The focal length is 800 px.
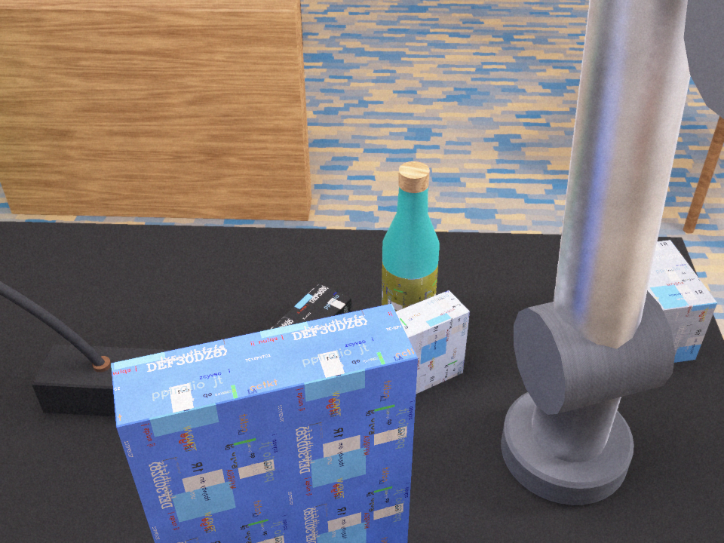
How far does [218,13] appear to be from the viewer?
1798 mm

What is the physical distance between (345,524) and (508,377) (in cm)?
34.0

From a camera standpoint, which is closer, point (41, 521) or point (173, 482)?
point (173, 482)

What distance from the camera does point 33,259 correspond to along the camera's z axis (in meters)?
1.044

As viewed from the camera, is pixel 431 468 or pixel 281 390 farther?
pixel 431 468

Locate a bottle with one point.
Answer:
(410, 243)

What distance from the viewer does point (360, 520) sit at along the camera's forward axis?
0.605 meters

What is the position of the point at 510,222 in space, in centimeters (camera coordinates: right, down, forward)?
(40.3, -13.4, 216.6)

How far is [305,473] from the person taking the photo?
0.547m

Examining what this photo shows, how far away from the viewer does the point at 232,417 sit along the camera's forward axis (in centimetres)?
48.8

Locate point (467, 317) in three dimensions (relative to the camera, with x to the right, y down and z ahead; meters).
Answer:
(0.109, 0.047, 0.831)

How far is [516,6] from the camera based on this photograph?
325.0 centimetres

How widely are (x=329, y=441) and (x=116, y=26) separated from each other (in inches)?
61.35

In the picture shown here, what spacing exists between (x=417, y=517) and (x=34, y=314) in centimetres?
41.9

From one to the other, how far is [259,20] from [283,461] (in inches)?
57.47

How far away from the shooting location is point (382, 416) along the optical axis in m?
0.531

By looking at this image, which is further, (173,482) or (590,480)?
(590,480)

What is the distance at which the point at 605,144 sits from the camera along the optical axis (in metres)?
0.562
